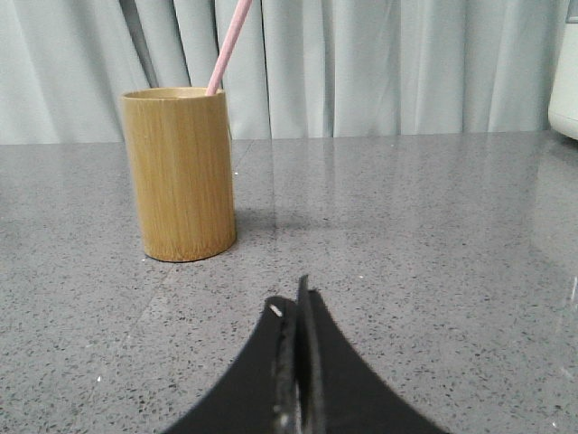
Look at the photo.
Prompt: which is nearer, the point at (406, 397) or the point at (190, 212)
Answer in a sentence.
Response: Between the point at (190, 212) and the point at (406, 397), the nearer to the camera turns out to be the point at (406, 397).

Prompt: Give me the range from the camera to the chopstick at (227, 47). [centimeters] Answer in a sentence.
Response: The distance between the lens and the chopstick at (227, 47) is 32 centimetres.

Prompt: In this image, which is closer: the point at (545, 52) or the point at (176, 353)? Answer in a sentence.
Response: Between the point at (545, 52) and the point at (176, 353), the one more in the foreground is the point at (176, 353).

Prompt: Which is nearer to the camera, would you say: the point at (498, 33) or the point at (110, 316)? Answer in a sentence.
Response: For the point at (498, 33) versus the point at (110, 316), closer to the camera is the point at (110, 316).

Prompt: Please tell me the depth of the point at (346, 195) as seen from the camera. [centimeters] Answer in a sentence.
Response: The scene depth at the point at (346, 195) is 49 centimetres.

